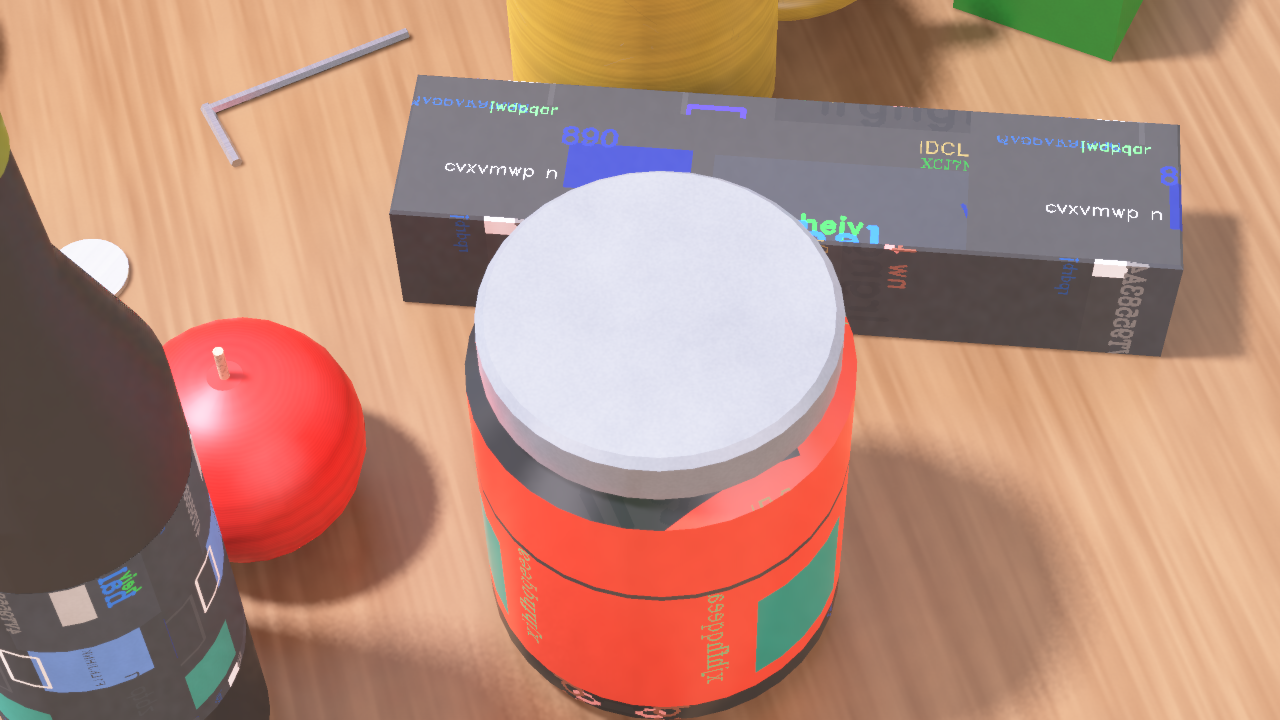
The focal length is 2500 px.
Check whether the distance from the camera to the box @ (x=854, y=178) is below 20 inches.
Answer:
No
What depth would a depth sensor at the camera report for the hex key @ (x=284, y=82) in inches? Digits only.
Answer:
28.5
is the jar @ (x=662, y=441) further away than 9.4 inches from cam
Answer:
Yes
